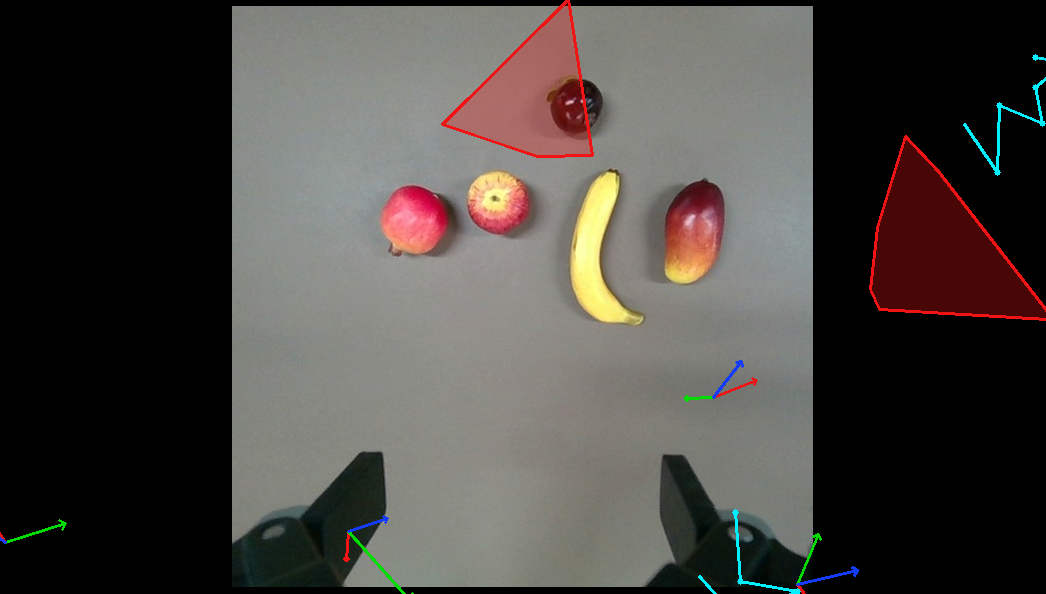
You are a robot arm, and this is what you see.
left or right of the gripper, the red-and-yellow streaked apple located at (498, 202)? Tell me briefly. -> Left, that's it.
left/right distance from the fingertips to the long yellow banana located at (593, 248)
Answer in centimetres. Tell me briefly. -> Approximately 5.9cm to the right.
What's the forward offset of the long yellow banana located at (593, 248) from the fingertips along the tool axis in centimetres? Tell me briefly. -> 40.4cm from the fingertips.
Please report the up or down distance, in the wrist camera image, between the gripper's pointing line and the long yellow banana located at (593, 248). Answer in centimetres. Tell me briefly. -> 9.0cm up in the wrist view.
